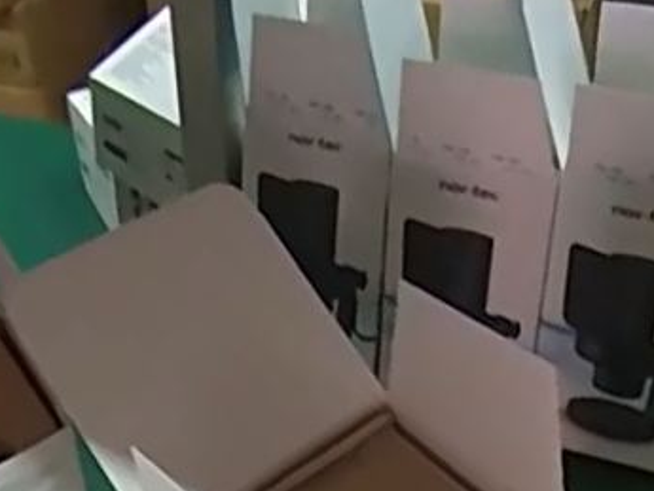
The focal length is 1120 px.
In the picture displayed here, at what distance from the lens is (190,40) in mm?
795

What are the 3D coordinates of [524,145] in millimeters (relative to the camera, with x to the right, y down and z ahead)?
(127, -65, 725)

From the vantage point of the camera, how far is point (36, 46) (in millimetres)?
2083

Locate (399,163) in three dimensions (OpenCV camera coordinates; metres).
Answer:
(0.049, -0.055, 0.759)

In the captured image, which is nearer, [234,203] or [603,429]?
[234,203]

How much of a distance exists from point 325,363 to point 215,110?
0.32 meters

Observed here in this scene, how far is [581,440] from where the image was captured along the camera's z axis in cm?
82.9

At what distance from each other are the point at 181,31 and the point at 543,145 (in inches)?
10.56

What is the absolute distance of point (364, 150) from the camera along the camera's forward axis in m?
0.79

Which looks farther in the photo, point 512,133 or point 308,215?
point 308,215

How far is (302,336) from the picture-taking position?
559mm

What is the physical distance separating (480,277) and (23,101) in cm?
156.9

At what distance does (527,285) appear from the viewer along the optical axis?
78.3 centimetres

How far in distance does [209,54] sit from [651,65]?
0.31 metres

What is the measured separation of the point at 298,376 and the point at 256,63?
0.30 meters

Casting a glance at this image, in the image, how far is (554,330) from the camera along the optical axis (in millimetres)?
794

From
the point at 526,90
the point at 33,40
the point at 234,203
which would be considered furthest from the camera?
the point at 33,40

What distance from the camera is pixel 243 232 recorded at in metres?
0.55

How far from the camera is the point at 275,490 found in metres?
0.52

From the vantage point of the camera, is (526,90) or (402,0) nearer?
(526,90)

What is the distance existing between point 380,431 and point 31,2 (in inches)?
63.94

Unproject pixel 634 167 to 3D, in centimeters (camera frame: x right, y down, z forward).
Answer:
(19.3, -4.9, 70.6)

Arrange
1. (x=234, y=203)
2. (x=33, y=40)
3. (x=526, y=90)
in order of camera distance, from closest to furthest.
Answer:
1. (x=234, y=203)
2. (x=526, y=90)
3. (x=33, y=40)
